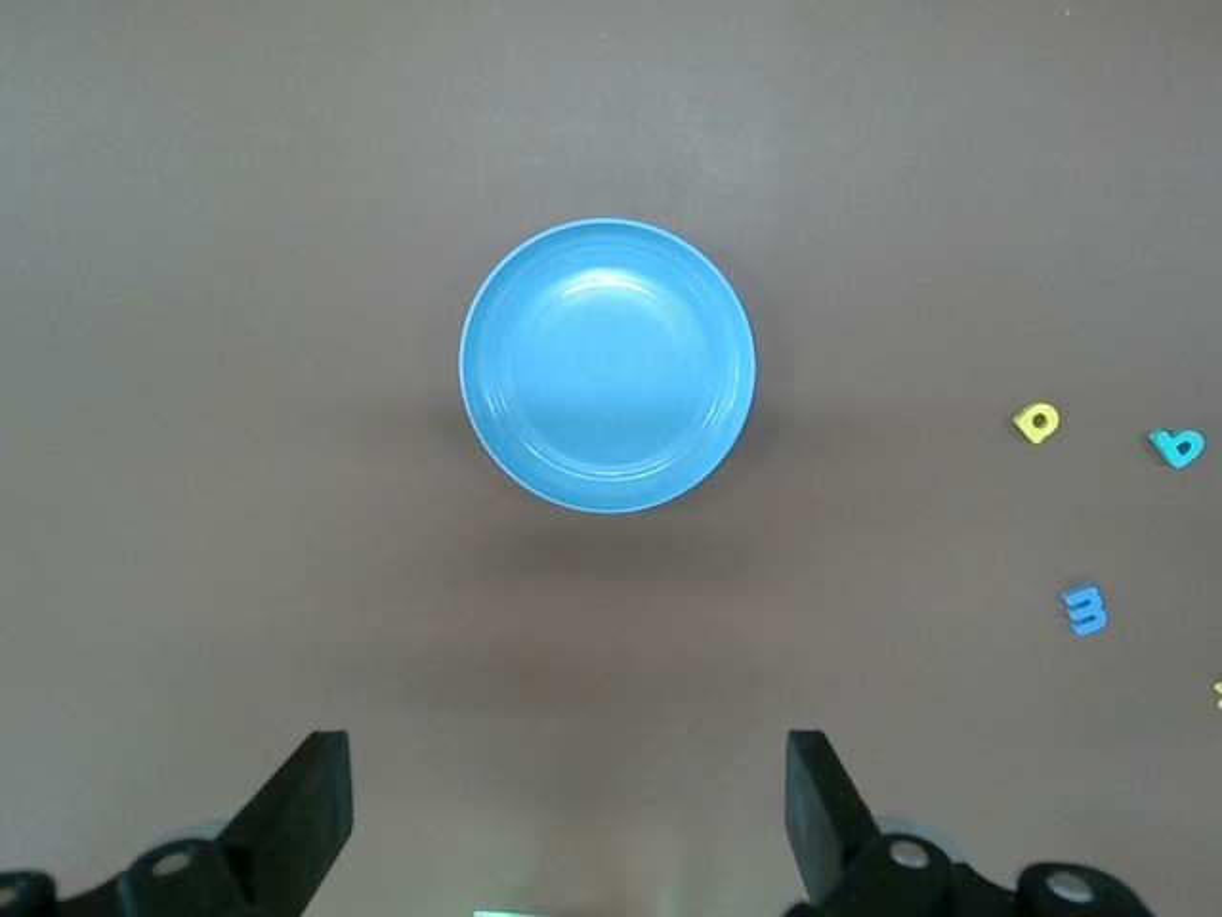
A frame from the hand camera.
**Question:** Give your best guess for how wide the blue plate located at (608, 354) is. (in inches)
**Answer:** 7.7 inches

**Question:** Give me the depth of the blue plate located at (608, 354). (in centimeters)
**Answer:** 50.8 centimeters

